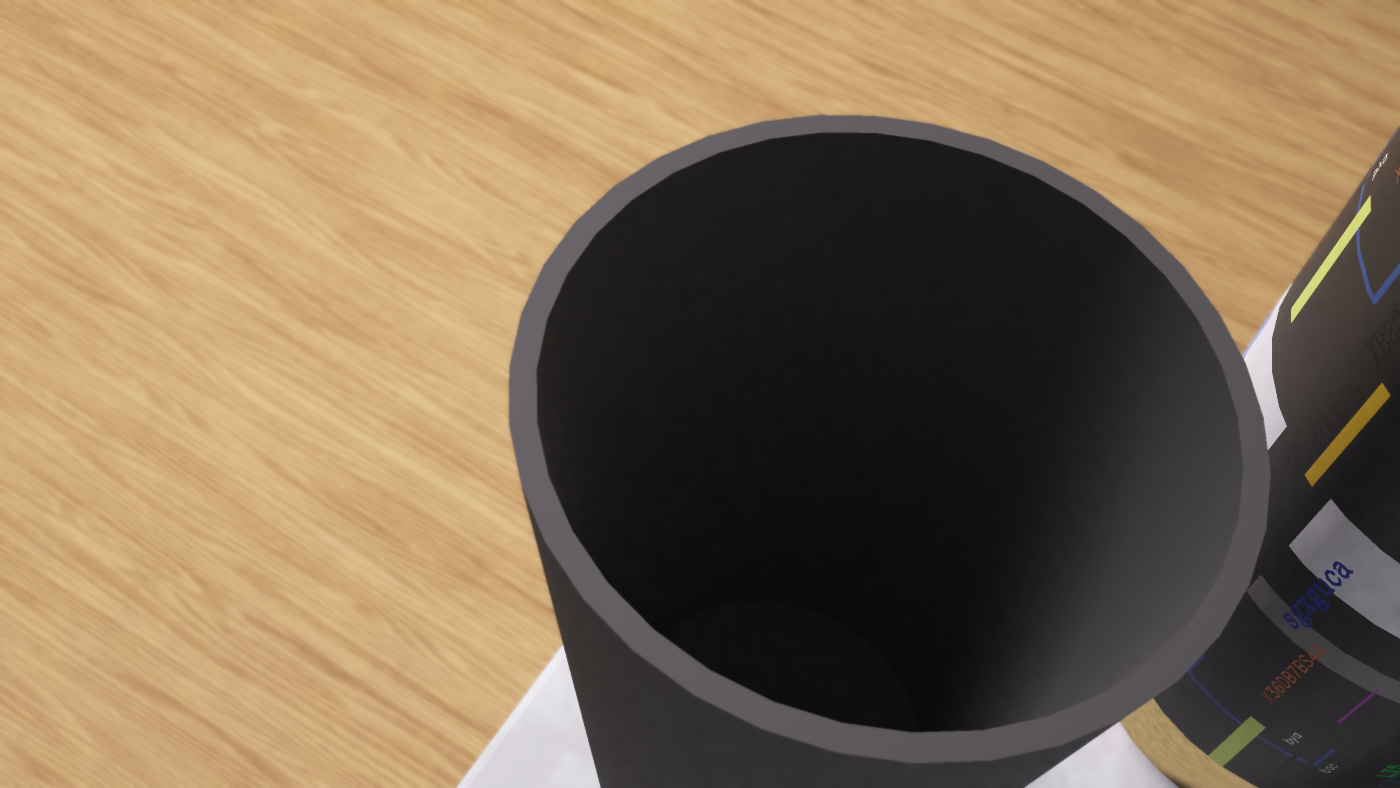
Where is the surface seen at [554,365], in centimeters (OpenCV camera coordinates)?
(-1.7, -0.3, 16.9)

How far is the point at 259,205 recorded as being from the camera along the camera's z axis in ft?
4.162

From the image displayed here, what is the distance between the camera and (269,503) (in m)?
1.111

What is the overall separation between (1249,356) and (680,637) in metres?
0.106

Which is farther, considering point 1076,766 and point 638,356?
point 1076,766

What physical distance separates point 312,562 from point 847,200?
37.73 inches

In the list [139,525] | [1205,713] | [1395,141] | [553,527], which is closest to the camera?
[553,527]

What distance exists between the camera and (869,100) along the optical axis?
1.403 m

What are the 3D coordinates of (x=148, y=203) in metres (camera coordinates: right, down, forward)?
(-0.472, -0.163, 1.259)

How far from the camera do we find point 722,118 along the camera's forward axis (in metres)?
1.373

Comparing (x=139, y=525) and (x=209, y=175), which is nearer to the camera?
(x=139, y=525)

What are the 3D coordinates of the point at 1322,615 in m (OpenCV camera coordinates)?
(0.086, 0.031, 0.204)

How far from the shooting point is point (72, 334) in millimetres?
1179

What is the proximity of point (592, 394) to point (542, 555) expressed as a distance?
0.108ft

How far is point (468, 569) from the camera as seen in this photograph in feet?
3.592

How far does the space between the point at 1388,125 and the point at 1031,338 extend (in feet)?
4.666

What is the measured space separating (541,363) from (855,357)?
0.217 ft

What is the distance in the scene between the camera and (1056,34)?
4.845 feet

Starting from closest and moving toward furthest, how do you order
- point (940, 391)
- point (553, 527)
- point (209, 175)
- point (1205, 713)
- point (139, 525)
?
1. point (553, 527)
2. point (940, 391)
3. point (1205, 713)
4. point (139, 525)
5. point (209, 175)

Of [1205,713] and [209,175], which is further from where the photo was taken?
[209,175]

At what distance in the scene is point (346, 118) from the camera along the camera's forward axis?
1.333 meters

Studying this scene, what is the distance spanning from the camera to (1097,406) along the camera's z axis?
0.628 ft
